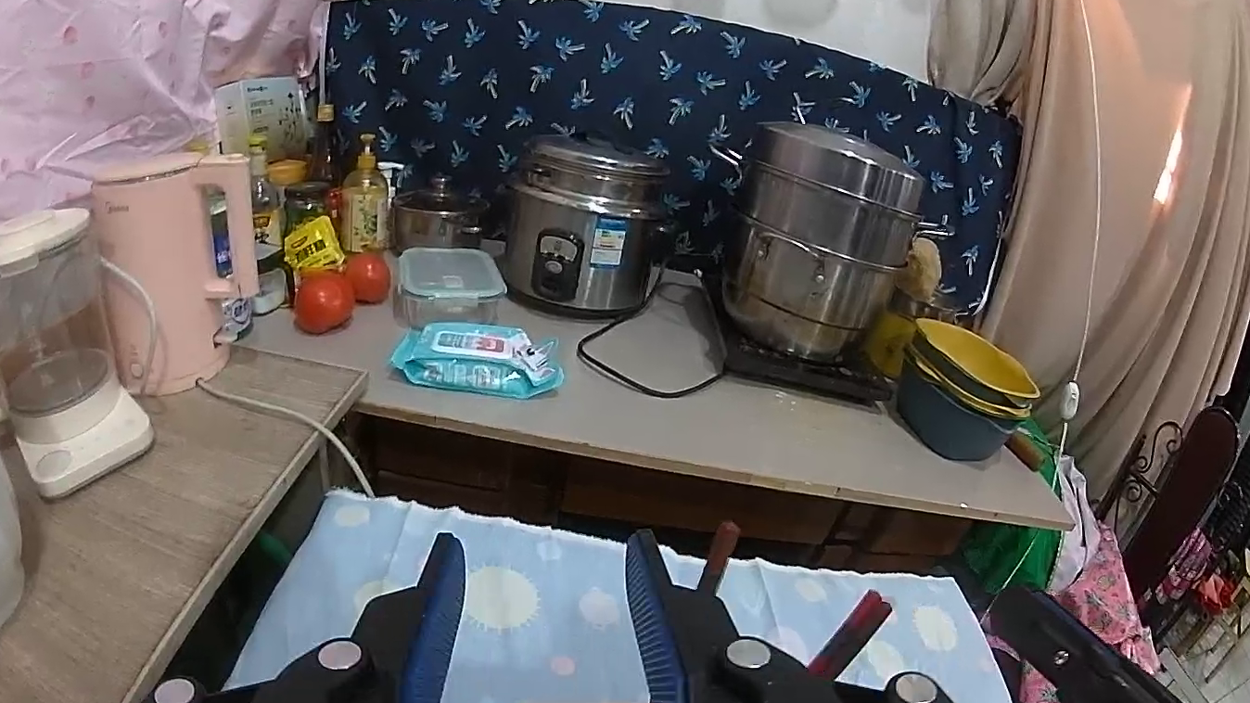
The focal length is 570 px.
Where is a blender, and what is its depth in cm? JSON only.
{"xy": [90, 441], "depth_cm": 40.0}
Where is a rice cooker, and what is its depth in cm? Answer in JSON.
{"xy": [590, 220], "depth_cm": 78.8}
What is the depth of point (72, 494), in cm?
37.6
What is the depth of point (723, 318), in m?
0.846
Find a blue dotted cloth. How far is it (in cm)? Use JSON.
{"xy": [543, 634], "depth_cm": 41.1}
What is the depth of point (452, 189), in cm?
101.2
